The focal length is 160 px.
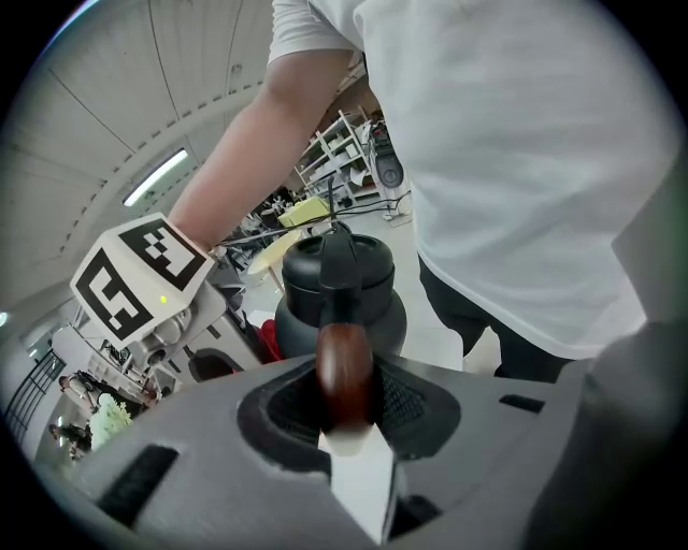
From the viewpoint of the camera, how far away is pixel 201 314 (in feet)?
0.306

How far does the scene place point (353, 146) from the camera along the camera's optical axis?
2.973 meters

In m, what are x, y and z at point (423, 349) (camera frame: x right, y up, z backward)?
(0.127, -0.125, -0.230)

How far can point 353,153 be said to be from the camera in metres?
3.073

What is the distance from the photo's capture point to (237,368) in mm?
109

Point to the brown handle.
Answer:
(345,370)

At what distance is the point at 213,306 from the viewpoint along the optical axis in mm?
97

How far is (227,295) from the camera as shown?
0.123m

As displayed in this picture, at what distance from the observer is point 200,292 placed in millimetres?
93

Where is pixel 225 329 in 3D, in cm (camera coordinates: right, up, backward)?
(-9.0, -4.3, -10.3)

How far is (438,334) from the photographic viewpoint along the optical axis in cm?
23.5
